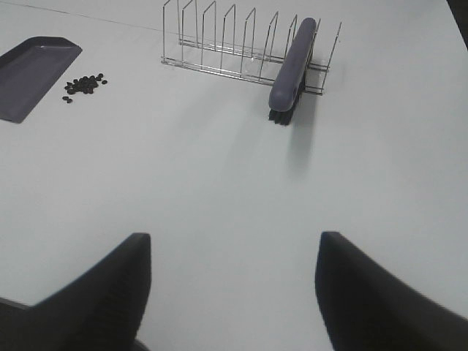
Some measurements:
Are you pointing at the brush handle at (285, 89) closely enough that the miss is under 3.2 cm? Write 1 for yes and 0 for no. 0
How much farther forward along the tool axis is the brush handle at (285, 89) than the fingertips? 12.2 in
